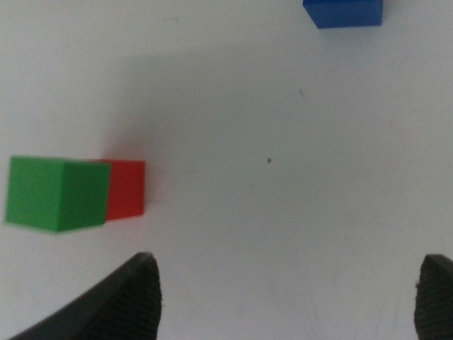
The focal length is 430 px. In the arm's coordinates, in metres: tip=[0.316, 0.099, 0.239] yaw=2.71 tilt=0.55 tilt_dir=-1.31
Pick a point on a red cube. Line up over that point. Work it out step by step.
Red cube: at (127, 170)
Going straight down, the gripper lands at: (379, 228)
Gap right in the picture ≈ -0.197 m
Gap up in the picture ≈ 0.043 m
Picture right, in the arm's axes = (cos(yaw), sin(yaw)) = (cos(2.71), sin(2.71)) = (-0.908, 0.418)
Picture up, in the arm's axes = (-sin(yaw), cos(yaw)) = (-0.418, -0.908)
Move = gap right × picture right + gap up × picture up = -0.197 × (-0.908, 0.418) + 0.043 × (-0.418, -0.908) = (0.161, -0.121) m
Goal = tip + move = (0.316, 0.099) + (0.161, -0.121) = (0.477, -0.022) m
Distance to move = √(0.161² + (-0.121)²) = 0.201 m
Lined up before the move (within 0.02 m)? 0.201 ≥ 0.02, so no
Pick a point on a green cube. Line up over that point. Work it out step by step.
Green cube: at (58, 185)
Going straight down, the gripper lands at: (379, 228)
Gap right in the picture ≈ -0.185 m
Gap up in the picture ≈ 0.029 m
Picture right, in the arm's axes = (cos(yaw), sin(yaw)) = (cos(2.71), sin(2.71)) = (-0.908, 0.418)
Picture up, in the arm's axes = (-sin(yaw), cos(yaw)) = (-0.418, -0.908)
Move = gap right × picture right + gap up × picture up = -0.185 × (-0.908, 0.418) + 0.029 × (-0.418, -0.908) = (0.156, -0.104) m
Goal = tip + move = (0.316, 0.099) + (0.156, -0.104) = (0.472, -0.005) m
Distance to move = √(0.156² + (-0.104)²) = 0.187 m
Lined up before the move (within 0.02 m)? 0.187 ≥ 0.02, so no
